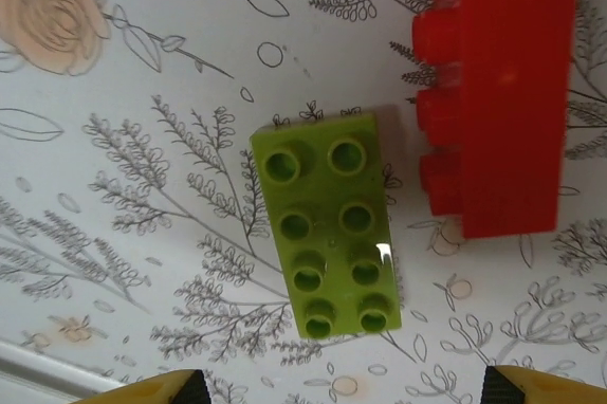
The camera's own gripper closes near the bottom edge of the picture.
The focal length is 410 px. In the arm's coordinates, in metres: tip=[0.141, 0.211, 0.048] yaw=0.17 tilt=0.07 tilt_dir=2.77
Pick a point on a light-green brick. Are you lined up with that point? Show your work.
Light-green brick: pixel (329, 230)
Where the gripper would land: (350, 311)
Offset right in the picture ≈ -0.006 m
Offset up in the picture ≈ 0.026 m
Picture right, in the arm's axes = (cos(yaw), sin(yaw)) = (cos(0.17), sin(0.17)) = (0.986, 0.169)
Picture up, in the arm's axes = (-sin(yaw), cos(yaw)) = (-0.169, 0.986)
Move = offset right × picture right + offset up × picture up = -0.006 × (0.986, 0.169) + 0.026 × (-0.169, 0.986) = (-0.010, 0.025) m
Goal = tip + move = (0.141, 0.211) + (-0.010, 0.025) = (0.131, 0.236) m
Length of the move = √((-0.010)² + 0.025²) = 0.027 m
Lined up (within 0.02 m)? 0.027 ≥ 0.02, so no
